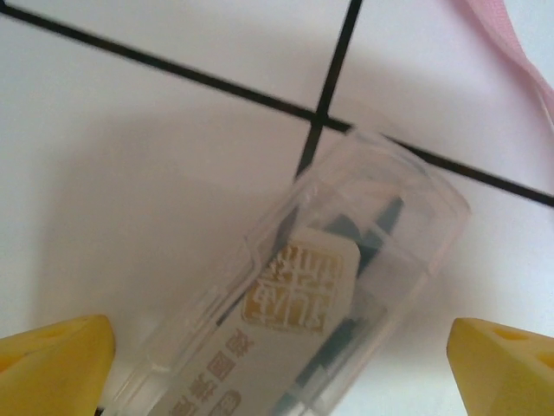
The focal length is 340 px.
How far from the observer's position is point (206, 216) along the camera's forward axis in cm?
10.0

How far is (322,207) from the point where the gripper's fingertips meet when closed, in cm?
3.7

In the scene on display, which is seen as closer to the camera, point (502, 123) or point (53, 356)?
point (53, 356)

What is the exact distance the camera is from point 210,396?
0.259 feet

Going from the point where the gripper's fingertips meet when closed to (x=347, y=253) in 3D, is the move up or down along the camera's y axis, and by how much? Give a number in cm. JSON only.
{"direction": "up", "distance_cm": 2.3}

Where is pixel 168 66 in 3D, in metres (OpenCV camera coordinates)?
(-0.032, -0.043, 0.101)

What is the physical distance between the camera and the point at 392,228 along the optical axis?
0.339 ft

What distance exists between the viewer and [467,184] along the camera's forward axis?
10.7 cm

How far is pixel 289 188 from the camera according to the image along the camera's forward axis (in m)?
0.102

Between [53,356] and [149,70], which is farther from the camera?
[149,70]

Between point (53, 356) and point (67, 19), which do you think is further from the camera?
point (67, 19)

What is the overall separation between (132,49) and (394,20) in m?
0.082

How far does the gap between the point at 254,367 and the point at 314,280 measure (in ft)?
0.081

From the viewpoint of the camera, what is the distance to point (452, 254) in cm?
10.5

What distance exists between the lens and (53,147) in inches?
3.83

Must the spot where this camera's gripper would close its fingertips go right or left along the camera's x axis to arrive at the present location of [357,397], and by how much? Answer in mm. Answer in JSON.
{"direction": "right", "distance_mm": 23}

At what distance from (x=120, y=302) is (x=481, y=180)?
115mm

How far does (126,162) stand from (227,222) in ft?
0.111

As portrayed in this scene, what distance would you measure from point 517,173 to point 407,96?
43mm

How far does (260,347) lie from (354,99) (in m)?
0.076

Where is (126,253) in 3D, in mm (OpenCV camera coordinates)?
(-42, 12, 98)

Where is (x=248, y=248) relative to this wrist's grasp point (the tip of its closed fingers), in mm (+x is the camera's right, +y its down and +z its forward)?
(-9, -23, 3)

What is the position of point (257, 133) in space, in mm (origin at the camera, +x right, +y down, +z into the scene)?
(-5, -23, 103)

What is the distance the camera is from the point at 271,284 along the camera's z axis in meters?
0.081

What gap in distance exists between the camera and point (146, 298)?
0.097 meters
